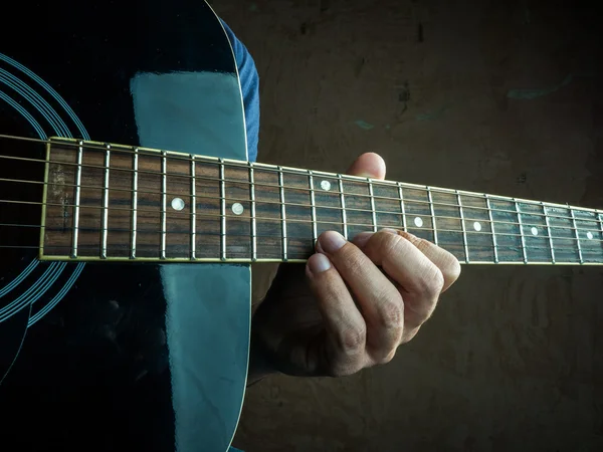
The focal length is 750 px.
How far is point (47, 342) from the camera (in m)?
0.352
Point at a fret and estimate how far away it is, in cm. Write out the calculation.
Position in the image: (77, 200)
Endpoints: (73, 256), (80, 140)
Size in the image = sqrt((80 - 73)^2 + (256 - 140)^2) = 116 px
True size ≈ 5.5 cm
Distance = focal length * true size / size in the image = 750 * 5.5 / 116 = 35.6 cm
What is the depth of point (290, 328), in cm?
49.7
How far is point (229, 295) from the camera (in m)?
0.387
